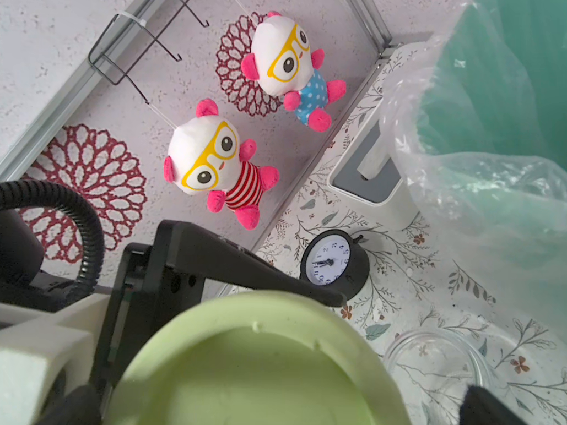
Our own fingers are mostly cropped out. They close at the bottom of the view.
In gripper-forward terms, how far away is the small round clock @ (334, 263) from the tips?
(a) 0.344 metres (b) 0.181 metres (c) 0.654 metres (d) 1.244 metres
a

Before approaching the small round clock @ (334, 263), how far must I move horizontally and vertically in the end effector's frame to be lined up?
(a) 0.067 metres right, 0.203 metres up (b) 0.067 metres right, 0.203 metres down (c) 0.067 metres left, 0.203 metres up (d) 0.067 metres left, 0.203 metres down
b

